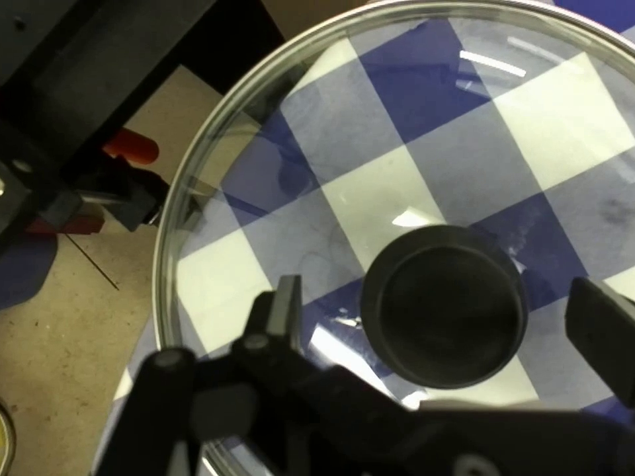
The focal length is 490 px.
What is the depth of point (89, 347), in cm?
107.4
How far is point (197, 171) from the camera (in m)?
0.231
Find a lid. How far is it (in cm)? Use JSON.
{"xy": [477, 116], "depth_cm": 20.7}
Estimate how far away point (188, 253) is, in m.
0.233
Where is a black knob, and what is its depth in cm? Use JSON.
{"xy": [444, 311], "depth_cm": 16.2}
